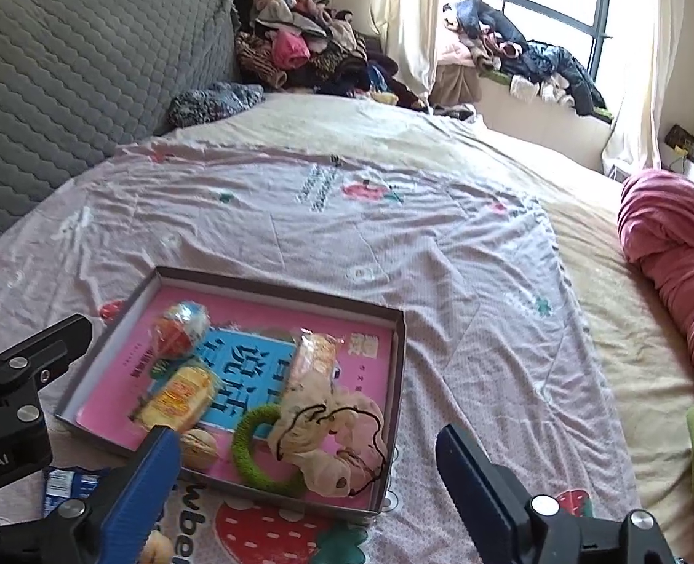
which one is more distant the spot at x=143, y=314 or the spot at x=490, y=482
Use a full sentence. Seen from the camera, of the spot at x=143, y=314 and the spot at x=490, y=482 the further one is the spot at x=143, y=314.
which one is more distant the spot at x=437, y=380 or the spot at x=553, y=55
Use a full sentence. Depth comparison of the spot at x=437, y=380 and the spot at x=553, y=55: the farther is the spot at x=553, y=55.
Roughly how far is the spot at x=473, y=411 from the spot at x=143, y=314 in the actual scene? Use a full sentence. Going straight from the spot at x=473, y=411 to the spot at x=143, y=314 covers 38.6 cm.
